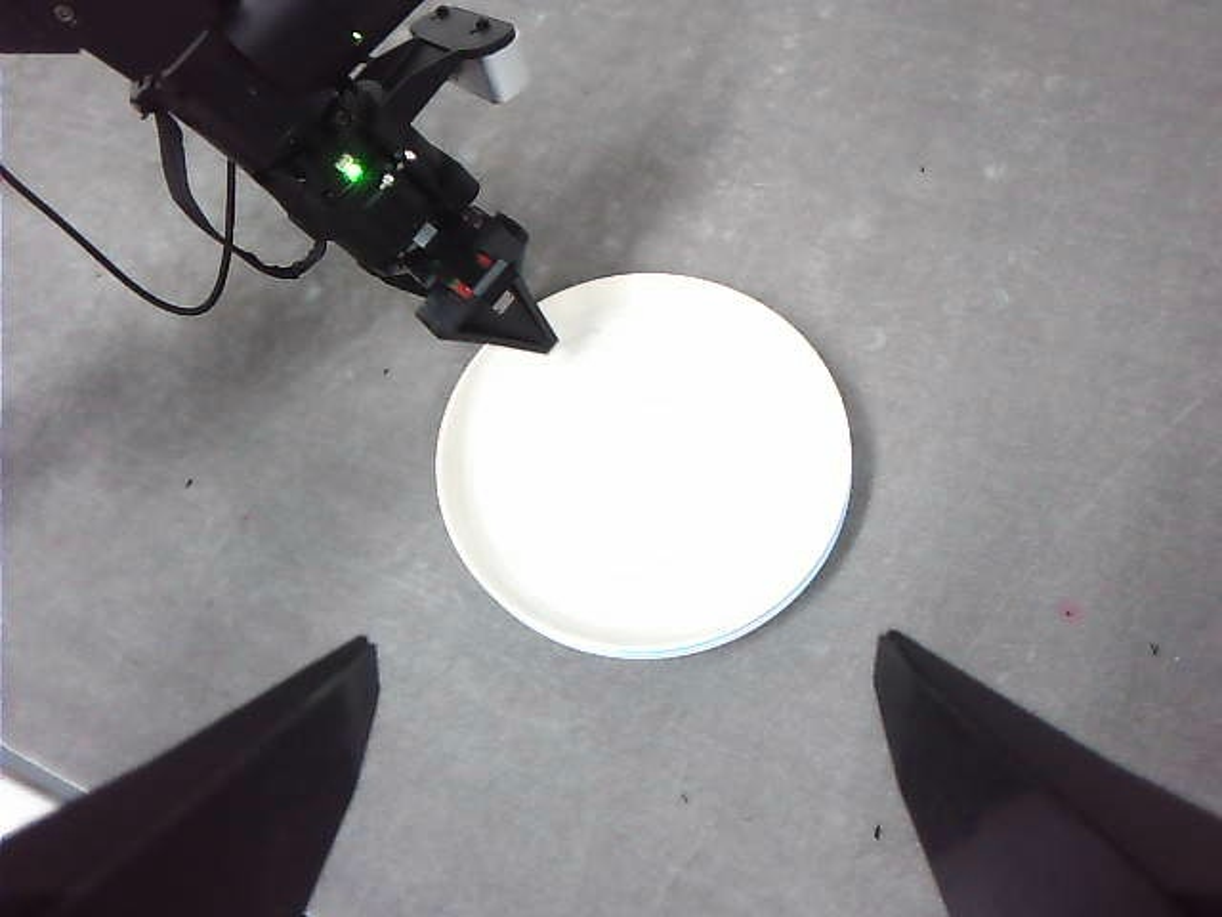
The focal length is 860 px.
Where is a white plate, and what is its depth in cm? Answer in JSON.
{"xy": [642, 482], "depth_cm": 44.2}
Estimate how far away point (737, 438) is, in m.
0.447
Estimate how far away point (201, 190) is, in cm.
57.5
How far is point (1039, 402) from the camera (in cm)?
44.0
